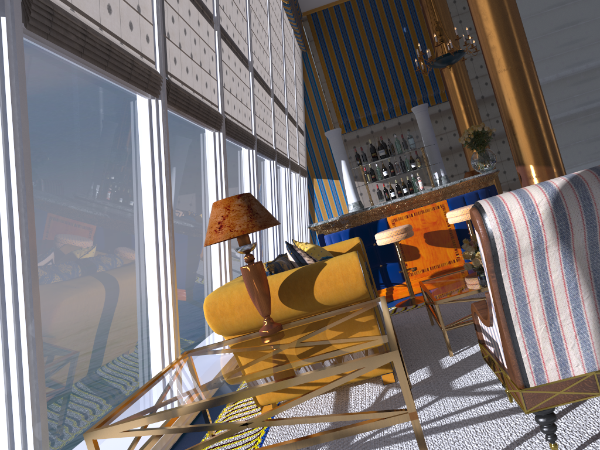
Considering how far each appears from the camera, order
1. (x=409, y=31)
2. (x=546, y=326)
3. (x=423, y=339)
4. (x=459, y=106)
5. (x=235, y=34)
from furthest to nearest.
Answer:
(x=409, y=31) → (x=459, y=106) → (x=235, y=34) → (x=423, y=339) → (x=546, y=326)

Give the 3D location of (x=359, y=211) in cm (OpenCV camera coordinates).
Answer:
(53, -21, 567)

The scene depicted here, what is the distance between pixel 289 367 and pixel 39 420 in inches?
50.6

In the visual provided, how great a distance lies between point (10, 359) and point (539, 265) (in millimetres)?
1956

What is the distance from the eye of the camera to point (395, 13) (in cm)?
1194

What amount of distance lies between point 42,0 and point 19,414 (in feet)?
5.44

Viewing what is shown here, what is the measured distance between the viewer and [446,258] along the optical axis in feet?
18.8

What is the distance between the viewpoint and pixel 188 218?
2257 centimetres

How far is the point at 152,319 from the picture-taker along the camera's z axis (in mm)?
2067

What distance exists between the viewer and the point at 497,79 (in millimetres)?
5972

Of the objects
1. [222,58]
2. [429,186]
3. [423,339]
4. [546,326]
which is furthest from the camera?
[429,186]

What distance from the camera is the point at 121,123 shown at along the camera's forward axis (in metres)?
22.2

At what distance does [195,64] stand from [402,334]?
278 centimetres

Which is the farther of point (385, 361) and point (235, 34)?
point (235, 34)

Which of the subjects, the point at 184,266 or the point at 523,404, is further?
the point at 184,266

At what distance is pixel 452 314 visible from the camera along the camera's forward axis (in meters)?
4.33

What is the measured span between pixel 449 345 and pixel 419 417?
2.76 ft

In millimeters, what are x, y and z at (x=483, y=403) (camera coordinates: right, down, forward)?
(831, 833, 2503)

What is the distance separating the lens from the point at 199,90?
14.3ft

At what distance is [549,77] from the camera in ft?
38.3

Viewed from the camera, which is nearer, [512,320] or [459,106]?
[512,320]

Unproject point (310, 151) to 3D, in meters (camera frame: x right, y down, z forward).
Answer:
(-0.01, -1.88, 12.39)

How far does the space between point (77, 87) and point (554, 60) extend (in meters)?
18.7
